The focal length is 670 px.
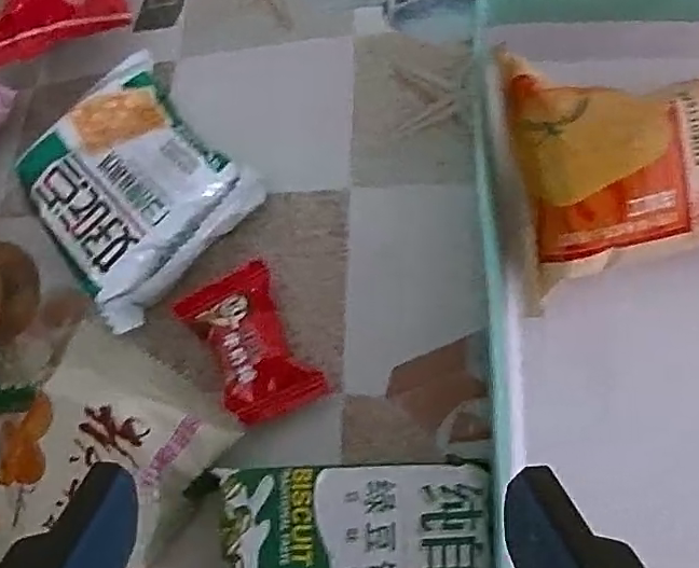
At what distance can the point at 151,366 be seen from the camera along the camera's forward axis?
0.562 ft

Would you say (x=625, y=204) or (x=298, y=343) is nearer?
(x=625, y=204)

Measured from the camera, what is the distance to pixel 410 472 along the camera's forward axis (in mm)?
141

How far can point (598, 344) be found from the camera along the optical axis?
0.537 feet

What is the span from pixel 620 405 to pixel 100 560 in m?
0.127

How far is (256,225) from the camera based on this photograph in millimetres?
197

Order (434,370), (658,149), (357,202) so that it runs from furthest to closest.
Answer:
1. (357,202)
2. (434,370)
3. (658,149)

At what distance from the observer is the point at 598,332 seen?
0.541 feet

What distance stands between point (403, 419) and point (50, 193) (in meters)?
0.121

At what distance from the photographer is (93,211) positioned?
7.06 inches

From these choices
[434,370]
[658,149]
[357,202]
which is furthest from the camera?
[357,202]

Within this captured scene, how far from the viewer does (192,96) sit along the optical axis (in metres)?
0.220

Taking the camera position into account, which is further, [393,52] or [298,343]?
[393,52]

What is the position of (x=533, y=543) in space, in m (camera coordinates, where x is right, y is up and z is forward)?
(0.029, -0.041, 0.096)

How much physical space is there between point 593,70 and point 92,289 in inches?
6.41

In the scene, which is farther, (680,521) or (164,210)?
(164,210)

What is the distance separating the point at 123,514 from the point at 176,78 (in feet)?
0.557

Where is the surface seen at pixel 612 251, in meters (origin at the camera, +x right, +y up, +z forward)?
(0.063, 0.008, 0.151)

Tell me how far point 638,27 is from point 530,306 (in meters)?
0.097

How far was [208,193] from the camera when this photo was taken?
0.586 ft

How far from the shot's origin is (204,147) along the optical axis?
0.182 meters

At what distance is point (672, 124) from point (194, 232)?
127 mm

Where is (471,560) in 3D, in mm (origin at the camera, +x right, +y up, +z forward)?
(27, -59, 131)
